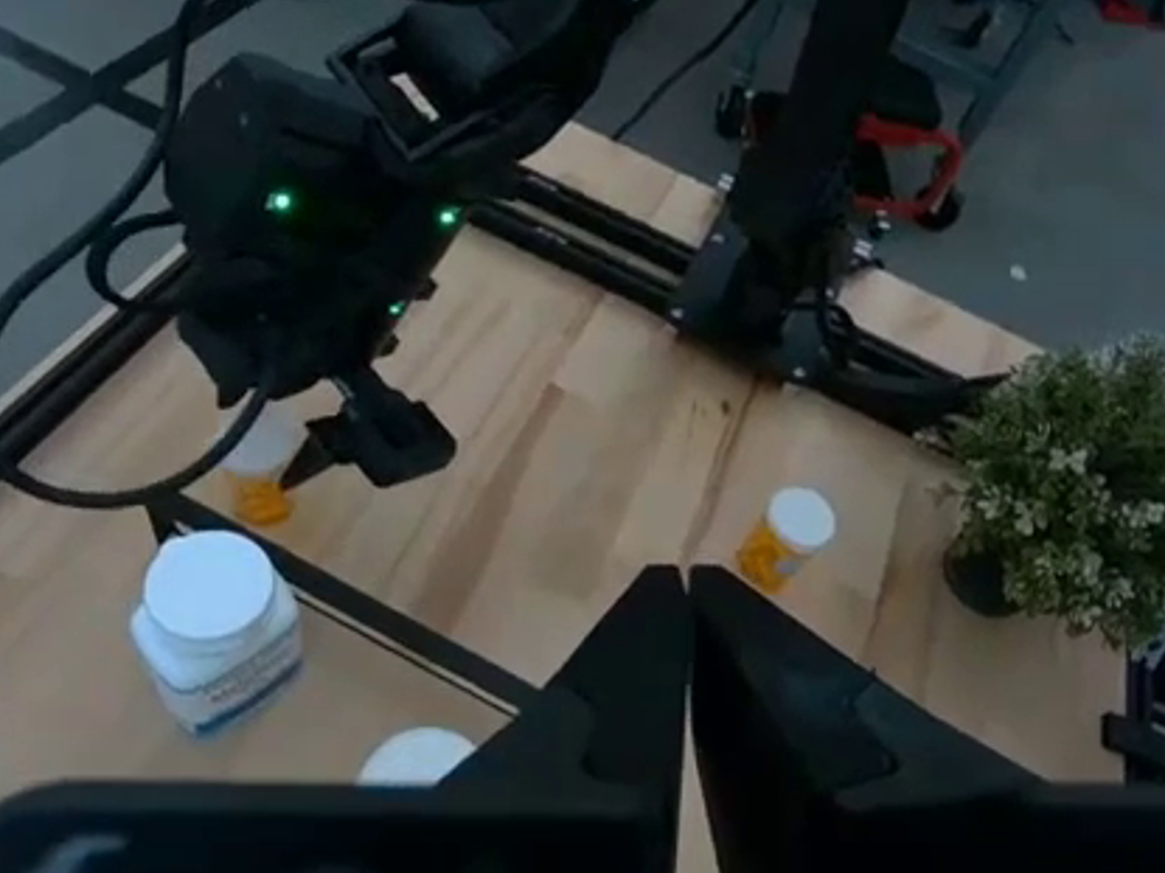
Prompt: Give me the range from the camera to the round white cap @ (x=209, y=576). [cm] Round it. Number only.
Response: 30

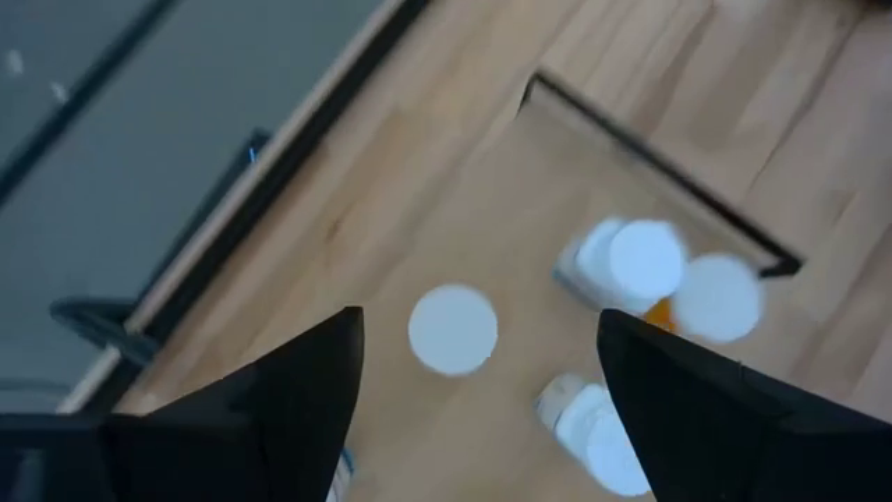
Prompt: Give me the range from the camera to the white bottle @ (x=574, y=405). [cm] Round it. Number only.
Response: 23

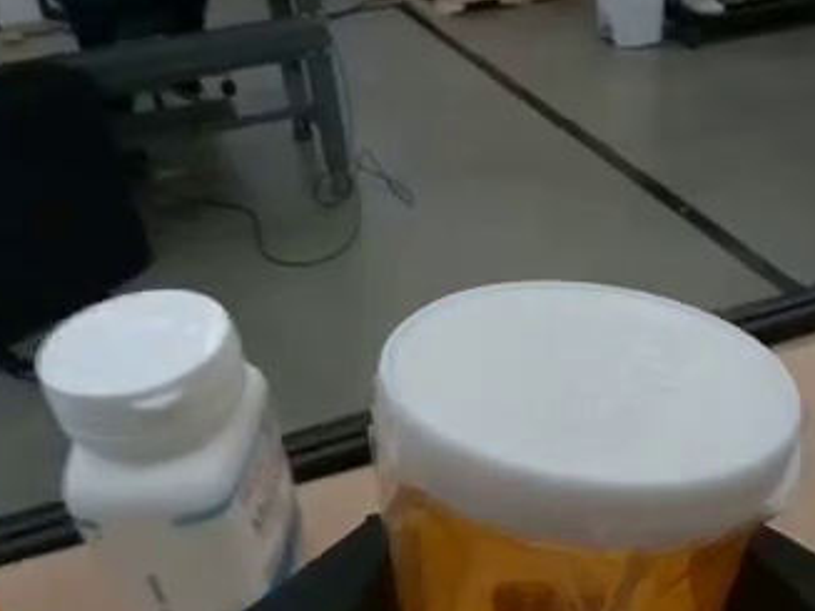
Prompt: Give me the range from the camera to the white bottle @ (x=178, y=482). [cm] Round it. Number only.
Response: 17

